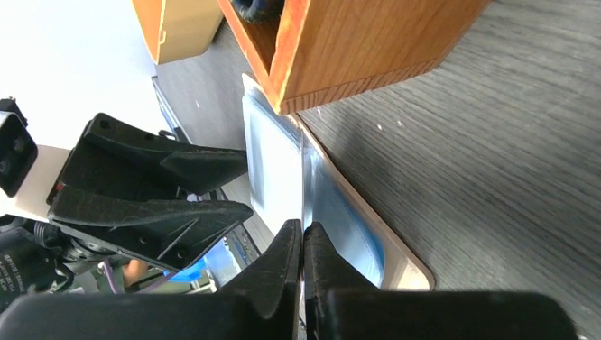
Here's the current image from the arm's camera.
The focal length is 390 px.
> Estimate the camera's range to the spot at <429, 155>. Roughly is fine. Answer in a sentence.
From where the picture was taken, the spot at <429, 155> is about 5in away.
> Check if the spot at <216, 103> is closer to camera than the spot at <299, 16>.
No
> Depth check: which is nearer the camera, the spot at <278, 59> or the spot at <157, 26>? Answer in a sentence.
In this photo, of the spot at <278, 59> and the spot at <157, 26>, the one closer to the camera is the spot at <278, 59>.
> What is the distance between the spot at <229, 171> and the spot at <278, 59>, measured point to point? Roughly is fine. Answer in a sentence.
The spot at <229, 171> and the spot at <278, 59> sit about 9in from each other.
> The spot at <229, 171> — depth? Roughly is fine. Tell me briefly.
The camera is separated from the spot at <229, 171> by 12in.
